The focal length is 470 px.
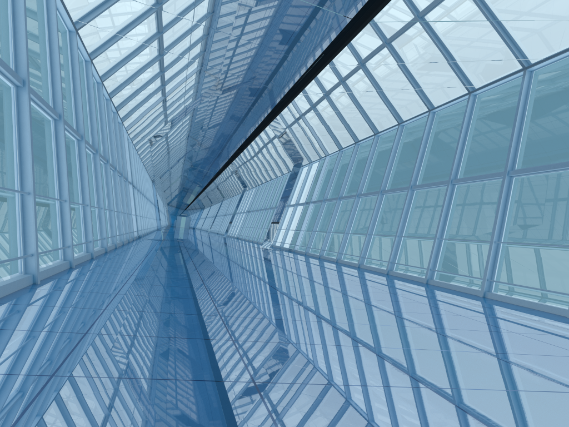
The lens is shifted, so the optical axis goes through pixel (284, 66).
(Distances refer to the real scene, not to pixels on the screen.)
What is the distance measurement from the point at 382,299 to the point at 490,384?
3.93m

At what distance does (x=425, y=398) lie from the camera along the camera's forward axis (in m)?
2.49

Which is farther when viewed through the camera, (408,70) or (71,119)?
(71,119)

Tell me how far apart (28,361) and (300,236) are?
20.1 metres

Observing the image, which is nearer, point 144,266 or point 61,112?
point 61,112

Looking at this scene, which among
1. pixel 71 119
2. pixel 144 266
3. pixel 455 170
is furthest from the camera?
pixel 71 119

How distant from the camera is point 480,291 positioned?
8.42 meters

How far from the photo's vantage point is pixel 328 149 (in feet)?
66.4

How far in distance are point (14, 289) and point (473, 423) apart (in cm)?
426

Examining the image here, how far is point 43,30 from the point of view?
1131 inches

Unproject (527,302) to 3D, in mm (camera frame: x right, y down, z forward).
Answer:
(3771, 3658, 7298)

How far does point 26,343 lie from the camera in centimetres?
283

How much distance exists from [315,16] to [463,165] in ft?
119

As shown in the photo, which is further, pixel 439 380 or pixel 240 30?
pixel 240 30

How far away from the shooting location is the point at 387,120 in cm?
1451

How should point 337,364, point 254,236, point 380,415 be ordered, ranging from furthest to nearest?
point 254,236 → point 337,364 → point 380,415

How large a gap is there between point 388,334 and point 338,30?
12.9ft

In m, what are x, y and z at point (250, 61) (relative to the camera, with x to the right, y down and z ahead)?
(-0.65, -0.09, 8.93)

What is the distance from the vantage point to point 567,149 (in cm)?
4340

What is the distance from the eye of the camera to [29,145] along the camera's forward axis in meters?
5.56

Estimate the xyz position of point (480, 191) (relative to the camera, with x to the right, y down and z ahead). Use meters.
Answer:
(15.94, 10.12, 38.18)

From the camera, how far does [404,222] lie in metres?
12.5

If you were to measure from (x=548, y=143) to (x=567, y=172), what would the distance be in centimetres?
293
